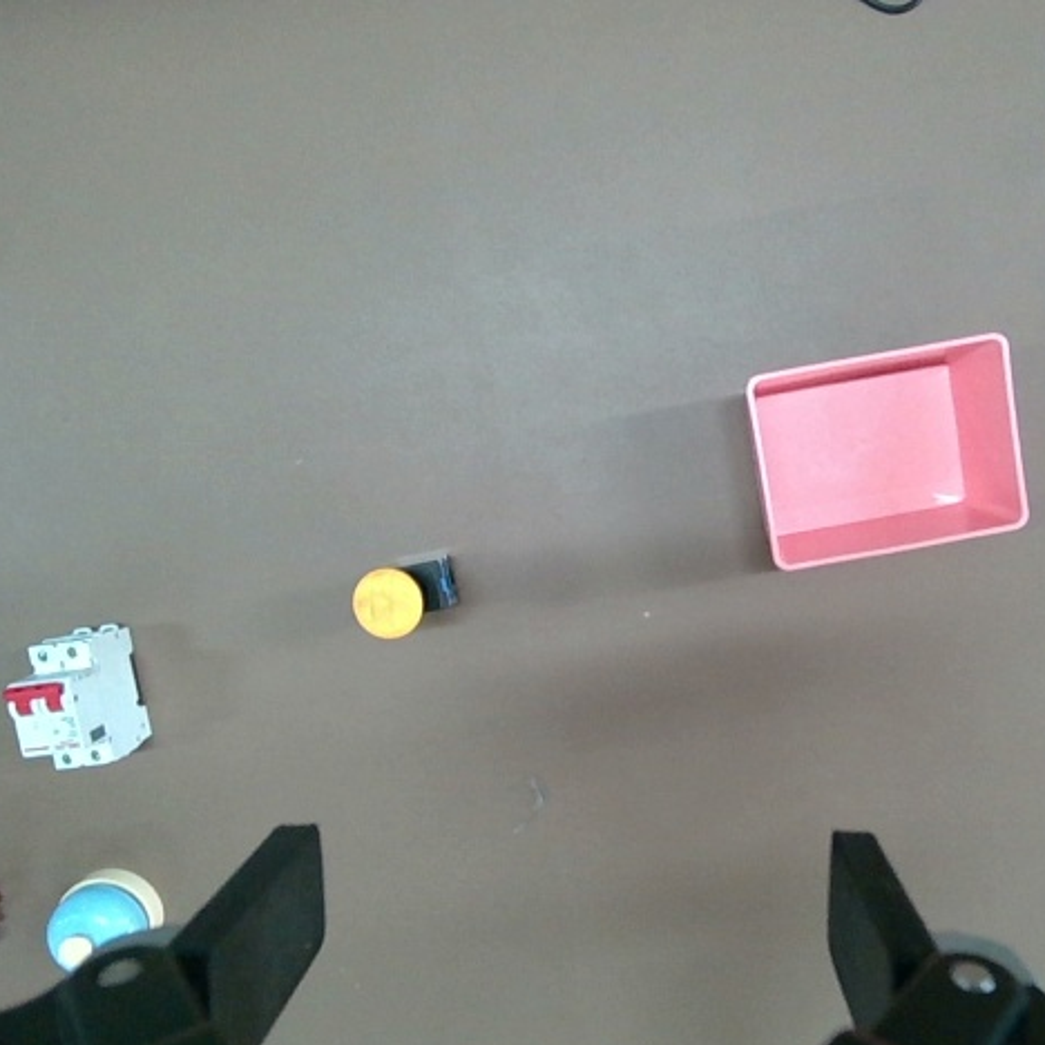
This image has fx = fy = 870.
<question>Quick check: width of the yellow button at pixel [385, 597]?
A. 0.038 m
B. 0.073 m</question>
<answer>A</answer>
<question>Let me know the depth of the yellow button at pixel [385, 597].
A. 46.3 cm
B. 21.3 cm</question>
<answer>A</answer>
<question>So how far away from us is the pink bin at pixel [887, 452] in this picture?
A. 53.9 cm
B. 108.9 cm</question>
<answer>A</answer>
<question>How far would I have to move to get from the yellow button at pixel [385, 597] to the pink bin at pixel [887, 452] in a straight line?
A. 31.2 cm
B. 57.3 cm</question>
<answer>A</answer>
